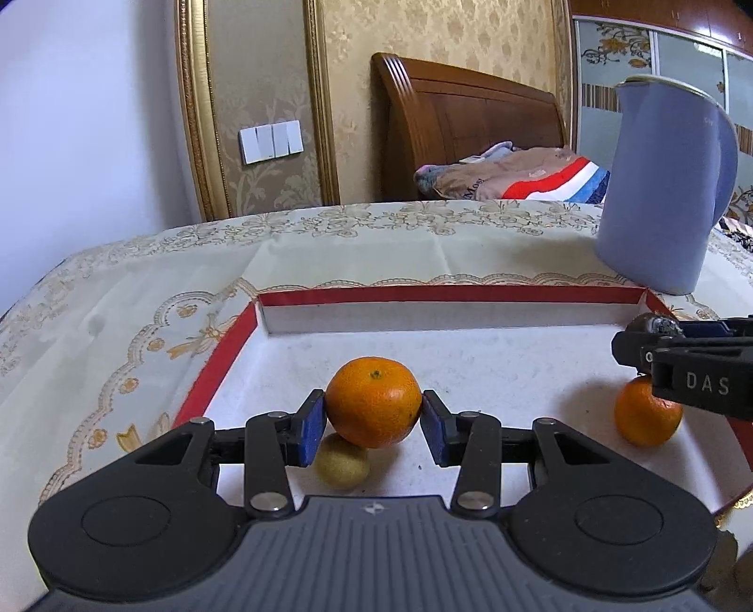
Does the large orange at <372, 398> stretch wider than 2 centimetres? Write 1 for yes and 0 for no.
1
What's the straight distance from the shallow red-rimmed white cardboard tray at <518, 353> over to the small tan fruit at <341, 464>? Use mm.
143 millimetres.
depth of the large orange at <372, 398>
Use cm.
13.2 centimetres.
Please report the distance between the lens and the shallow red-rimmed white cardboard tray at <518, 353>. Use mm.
225 millimetres.
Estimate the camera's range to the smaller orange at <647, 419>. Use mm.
138 millimetres.
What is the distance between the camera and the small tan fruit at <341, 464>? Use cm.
14.6 centimetres.
